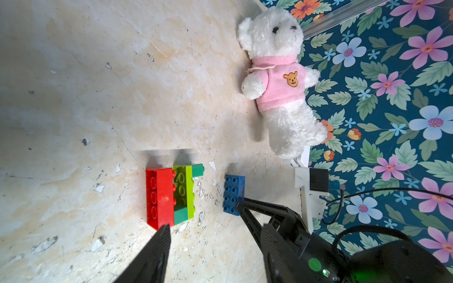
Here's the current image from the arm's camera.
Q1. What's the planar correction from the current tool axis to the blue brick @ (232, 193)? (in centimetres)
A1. Right 2.5 centimetres, then down 11.6 centimetres.

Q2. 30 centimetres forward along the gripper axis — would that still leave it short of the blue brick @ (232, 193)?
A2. No.

